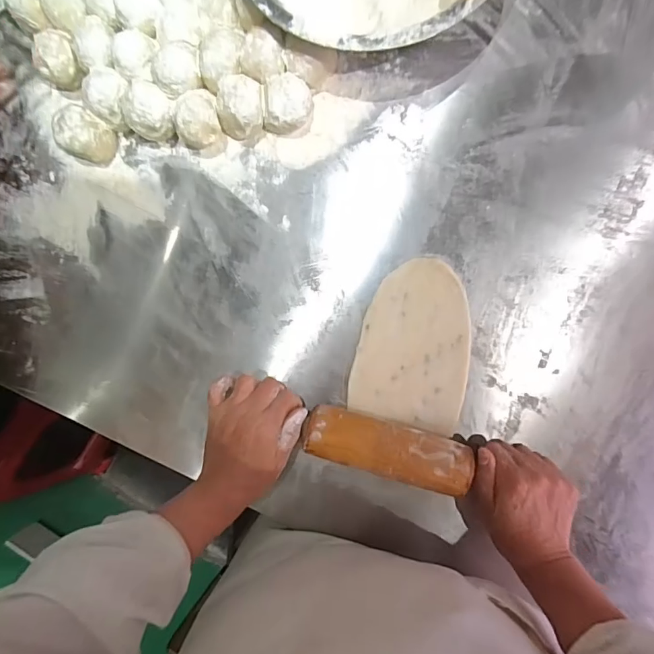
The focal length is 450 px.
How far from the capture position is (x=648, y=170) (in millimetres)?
459

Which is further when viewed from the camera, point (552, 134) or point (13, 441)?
point (13, 441)

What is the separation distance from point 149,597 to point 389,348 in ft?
1.017

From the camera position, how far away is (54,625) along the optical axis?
11.54 inches

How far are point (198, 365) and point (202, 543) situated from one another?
7.54 inches

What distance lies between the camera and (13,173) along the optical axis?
52.2cm

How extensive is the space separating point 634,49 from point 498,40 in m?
0.134

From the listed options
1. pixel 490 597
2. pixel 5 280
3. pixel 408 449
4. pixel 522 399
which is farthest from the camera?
pixel 5 280

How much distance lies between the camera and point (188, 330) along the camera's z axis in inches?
20.14

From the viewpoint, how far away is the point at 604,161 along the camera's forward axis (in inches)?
18.20

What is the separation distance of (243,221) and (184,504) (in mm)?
301

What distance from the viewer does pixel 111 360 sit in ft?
1.725

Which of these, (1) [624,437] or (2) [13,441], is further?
(2) [13,441]

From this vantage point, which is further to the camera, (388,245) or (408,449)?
(388,245)

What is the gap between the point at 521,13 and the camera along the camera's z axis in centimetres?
46.2

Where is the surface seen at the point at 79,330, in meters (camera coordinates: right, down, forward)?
(-0.291, 0.004, 0.526)

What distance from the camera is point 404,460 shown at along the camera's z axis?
437 mm

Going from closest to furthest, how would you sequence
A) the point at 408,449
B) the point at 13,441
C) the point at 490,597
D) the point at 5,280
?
the point at 490,597
the point at 408,449
the point at 5,280
the point at 13,441

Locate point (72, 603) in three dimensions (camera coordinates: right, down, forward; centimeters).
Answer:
(-17.7, 19.2, 31.1)

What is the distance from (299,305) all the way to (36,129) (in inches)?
14.61

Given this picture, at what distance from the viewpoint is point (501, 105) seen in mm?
470

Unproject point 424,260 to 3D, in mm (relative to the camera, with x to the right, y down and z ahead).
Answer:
(103, -71, 475)

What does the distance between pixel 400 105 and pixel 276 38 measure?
14.1cm
